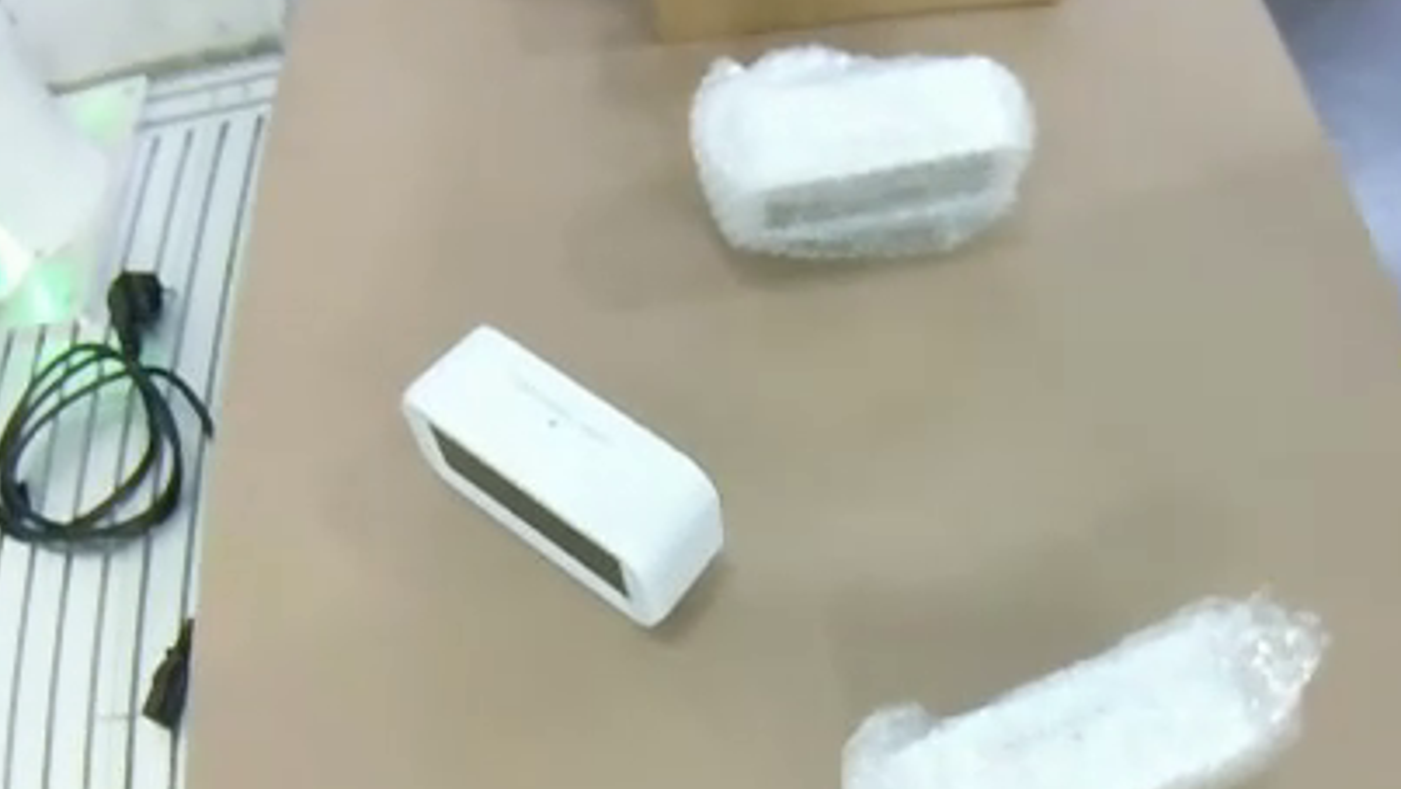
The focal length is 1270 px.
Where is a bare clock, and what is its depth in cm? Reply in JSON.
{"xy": [561, 467], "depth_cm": 47.8}
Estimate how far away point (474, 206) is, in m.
0.63
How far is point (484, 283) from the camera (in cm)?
60.4
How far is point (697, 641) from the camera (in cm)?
52.4
